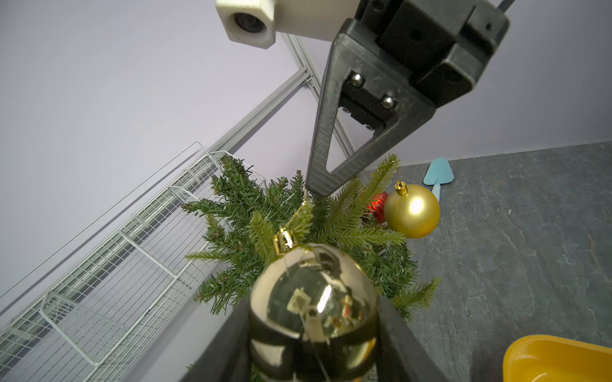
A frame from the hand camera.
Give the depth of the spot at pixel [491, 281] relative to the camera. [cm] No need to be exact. 37 cm
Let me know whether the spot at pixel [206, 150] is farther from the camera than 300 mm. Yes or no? yes
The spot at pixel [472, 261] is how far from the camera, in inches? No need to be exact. 16 in
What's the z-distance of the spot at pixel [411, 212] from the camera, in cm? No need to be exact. 23 cm
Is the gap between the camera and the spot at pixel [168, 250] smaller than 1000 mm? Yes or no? yes
